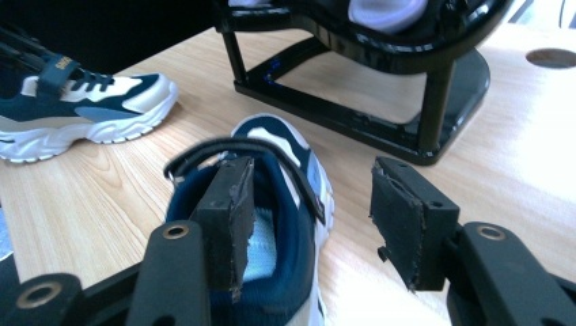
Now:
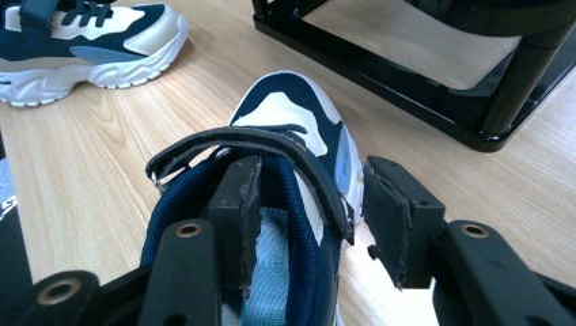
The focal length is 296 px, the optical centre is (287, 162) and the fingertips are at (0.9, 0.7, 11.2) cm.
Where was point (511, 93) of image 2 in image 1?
[430, 117]
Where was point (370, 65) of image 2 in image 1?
[331, 111]
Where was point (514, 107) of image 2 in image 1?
[436, 128]
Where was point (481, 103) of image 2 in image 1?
[415, 129]
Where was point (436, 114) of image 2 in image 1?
[385, 142]
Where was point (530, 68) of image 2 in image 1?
[437, 97]
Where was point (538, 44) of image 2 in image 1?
[437, 80]
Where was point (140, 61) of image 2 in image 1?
[136, 118]
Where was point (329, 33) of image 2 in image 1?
[297, 90]
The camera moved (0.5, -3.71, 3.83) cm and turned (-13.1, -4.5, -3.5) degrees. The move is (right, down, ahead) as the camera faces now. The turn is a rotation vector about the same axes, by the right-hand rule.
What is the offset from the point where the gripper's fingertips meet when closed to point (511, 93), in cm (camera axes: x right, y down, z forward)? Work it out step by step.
Same point in image 1: (430, 117)
Lens distortion: small
Without the rotation = (430, 117) rotated by (13.1, 4.5, 3.5) degrees = (475, 51)
Disparity in y = 51 - 93 = -42 px
Pixels from centre = 51 - 162 = -111 px
Depth = (focal length * move down - pixels from centre * move ahead) / disparity = (296 * (-3.71) - (-111) * 3.83) / (-42) = (-1098.16 - (-425.13)) / (-42) = -673.03 / (-42) = 16.0 cm
Right of the camera = (x - centre x) * depth / focal length = (511 - 287) * 16.0 / 296 = 12.1 cm
Down from the camera = (y - centre y) * depth / focal length = (93 - 162) * 16.0 / 296 = -3.7 cm
Offset = (right, down, depth) - fingertips = (12.1, -3.7, 16.0) - (0.9, 0.7, 11.2) = (11.2, -4.4, 4.8) cm
Would closing now pinch that exact spot? no
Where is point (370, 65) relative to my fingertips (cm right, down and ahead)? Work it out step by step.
Same point in image 1: (331, 111)
Lens distortion: small
Without the rotation = (331, 111) rotated by (13.1, 4.5, 3.5) degrees = (365, 40)
Disparity in y = 40 - 65 = -25 px
Pixels from centre = 40 - 162 = -122 px
Depth = (focal length * move down - pixels from centre * move ahead) / disparity = (296 * (-3.71) - (-122) * 3.83) / (-25) = (-1098.16 - (-467.26)) / (-25) = -630.9 / (-25) = 25.2 cm
Right of the camera = (x - centre x) * depth / focal length = (370 - 287) * 25.2 / 296 = 7.1 cm
Down from the camera = (y - centre y) * depth / focal length = (65 - 162) * 25.2 / 296 = -8.3 cm
Offset = (right, down, depth) - fingertips = (7.1, -8.3, 25.2) - (0.9, 0.7, 11.2) = (6.2, -9.0, 14.0) cm
Would closing now pinch that exact spot? no
